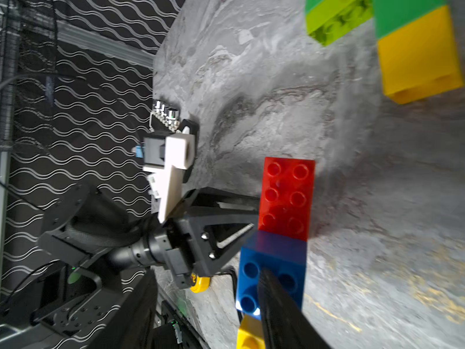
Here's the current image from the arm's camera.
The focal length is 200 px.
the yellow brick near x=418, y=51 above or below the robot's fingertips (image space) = above
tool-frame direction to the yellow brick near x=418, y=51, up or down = up
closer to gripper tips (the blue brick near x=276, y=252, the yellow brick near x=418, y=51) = blue brick
